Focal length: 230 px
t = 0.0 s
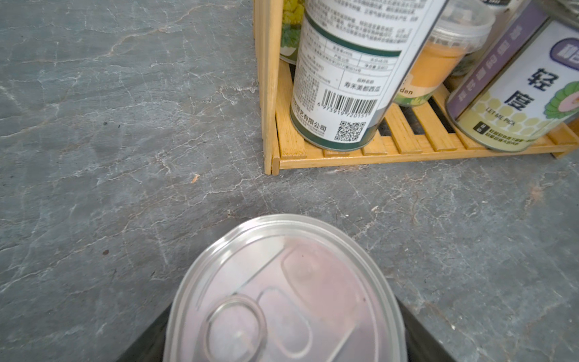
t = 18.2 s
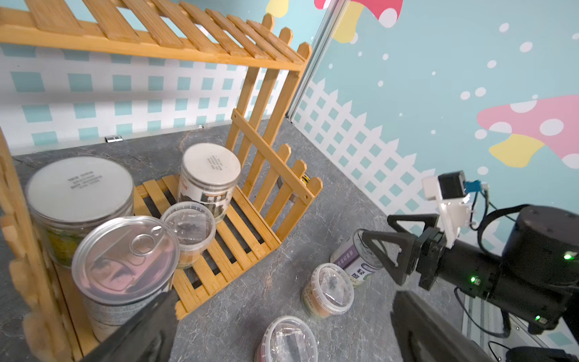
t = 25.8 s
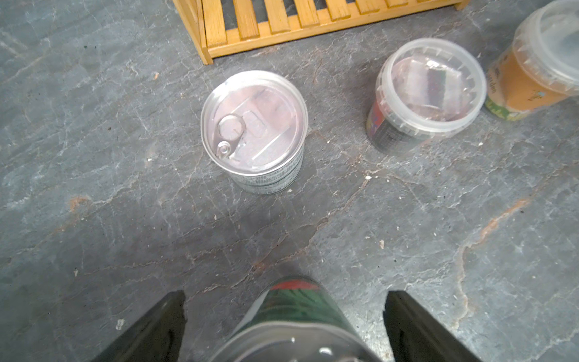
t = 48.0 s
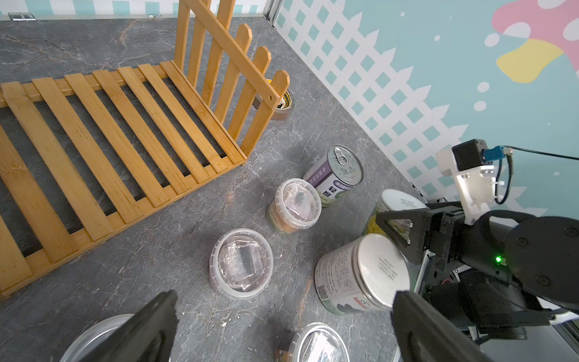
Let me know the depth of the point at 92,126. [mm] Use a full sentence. The estimated depth of the point at 92,126 from the camera is 287 millimeters.
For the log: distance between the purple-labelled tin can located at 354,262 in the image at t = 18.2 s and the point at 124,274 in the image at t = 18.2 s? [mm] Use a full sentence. The purple-labelled tin can located at 354,262 in the image at t = 18.2 s and the point at 124,274 in the image at t = 18.2 s sit about 343 millimeters from each other.
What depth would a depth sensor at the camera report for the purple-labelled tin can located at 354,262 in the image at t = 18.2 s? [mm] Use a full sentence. The distance from the camera to the purple-labelled tin can located at 354,262 in the image at t = 18.2 s comes out to 407 millimeters.
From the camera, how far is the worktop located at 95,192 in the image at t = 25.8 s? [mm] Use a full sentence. From the lens, the worktop located at 95,192 in the image at t = 25.8 s is about 207 millimeters away.
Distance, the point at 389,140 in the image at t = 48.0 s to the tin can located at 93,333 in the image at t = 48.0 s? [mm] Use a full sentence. The actual distance between the point at 389,140 in the image at t = 48.0 s and the tin can located at 93,333 in the image at t = 48.0 s is close to 700 millimeters.
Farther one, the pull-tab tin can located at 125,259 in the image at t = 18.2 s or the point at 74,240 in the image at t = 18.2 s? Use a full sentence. Of the pull-tab tin can located at 125,259 in the image at t = 18.2 s and the point at 74,240 in the image at t = 18.2 s, the more remote from the camera is the point at 74,240 in the image at t = 18.2 s.
